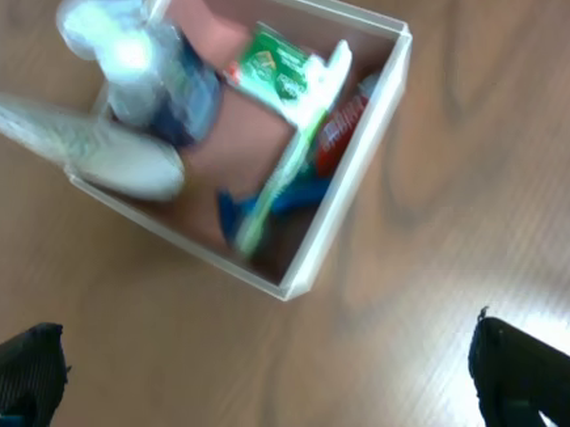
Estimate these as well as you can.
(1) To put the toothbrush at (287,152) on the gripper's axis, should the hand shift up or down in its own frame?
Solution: Down.
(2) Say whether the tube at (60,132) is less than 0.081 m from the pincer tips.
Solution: No.
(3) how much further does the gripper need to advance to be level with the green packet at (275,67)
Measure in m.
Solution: 0.298 m.
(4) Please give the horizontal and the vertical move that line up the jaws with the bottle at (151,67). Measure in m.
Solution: Left by 0.074 m and up by 0.020 m.
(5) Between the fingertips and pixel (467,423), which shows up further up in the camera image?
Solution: The fingertips.
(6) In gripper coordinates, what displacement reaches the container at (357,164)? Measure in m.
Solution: Right by 0.069 m, down by 0.041 m and forward by 0.205 m.
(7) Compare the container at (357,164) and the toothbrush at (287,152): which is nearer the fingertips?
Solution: The container.
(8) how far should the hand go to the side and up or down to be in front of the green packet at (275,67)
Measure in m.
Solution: Right by 0.014 m and up by 0.009 m.
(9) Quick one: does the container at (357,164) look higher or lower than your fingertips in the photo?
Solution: Higher.
